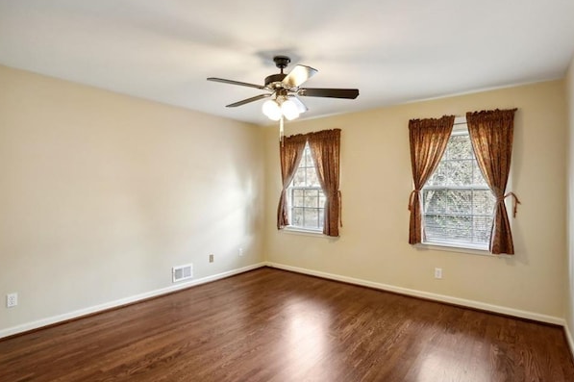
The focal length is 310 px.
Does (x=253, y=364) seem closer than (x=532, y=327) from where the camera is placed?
Yes

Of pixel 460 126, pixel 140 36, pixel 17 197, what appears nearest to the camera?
pixel 140 36

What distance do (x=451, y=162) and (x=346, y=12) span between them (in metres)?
2.60

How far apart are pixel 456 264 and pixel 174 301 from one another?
138 inches

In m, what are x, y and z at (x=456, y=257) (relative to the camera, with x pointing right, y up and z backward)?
(2.05, -0.81, -3.81)

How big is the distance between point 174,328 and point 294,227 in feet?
8.88

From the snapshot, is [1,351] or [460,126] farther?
[460,126]

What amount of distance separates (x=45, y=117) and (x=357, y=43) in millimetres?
3126

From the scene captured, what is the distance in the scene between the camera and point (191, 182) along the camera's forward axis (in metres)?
4.55

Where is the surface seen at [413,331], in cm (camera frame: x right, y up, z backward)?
(125, -139, -309)

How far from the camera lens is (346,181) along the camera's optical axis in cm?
472

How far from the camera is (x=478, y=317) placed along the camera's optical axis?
346 centimetres

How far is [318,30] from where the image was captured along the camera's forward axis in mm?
2287

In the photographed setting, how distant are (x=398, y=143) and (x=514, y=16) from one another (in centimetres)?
219

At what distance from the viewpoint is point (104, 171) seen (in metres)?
3.62

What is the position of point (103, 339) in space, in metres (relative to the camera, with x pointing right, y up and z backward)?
(-1.72, -1.39, -2.90)

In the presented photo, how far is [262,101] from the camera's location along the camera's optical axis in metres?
4.07

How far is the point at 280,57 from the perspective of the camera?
2.70m

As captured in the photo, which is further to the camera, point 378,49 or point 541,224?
point 541,224

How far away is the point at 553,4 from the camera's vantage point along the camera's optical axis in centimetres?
197

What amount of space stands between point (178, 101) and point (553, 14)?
3786mm

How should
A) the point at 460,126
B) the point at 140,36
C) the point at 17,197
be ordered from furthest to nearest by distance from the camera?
the point at 460,126, the point at 17,197, the point at 140,36

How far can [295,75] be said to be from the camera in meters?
2.41
